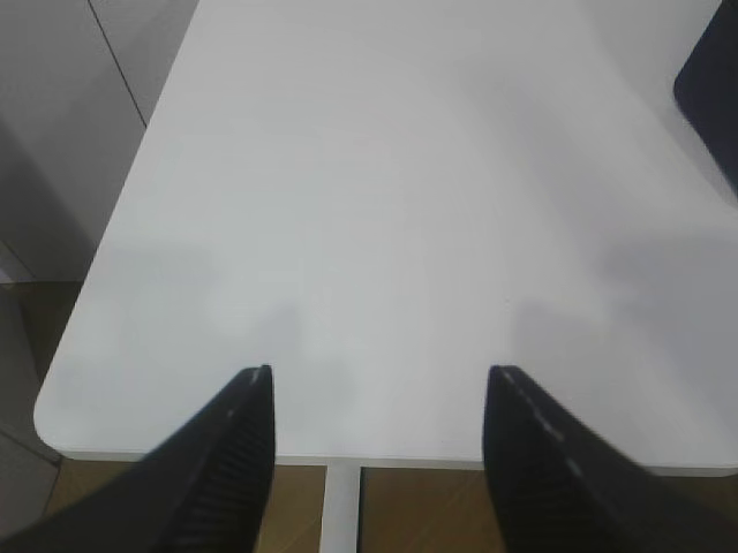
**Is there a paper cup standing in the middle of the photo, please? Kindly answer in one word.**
No

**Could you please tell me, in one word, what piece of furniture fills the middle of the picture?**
Table

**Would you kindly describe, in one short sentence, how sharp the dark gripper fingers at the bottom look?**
The gripper fingers look blurry and out of focus.

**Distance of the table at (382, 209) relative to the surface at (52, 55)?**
about 0.648 m

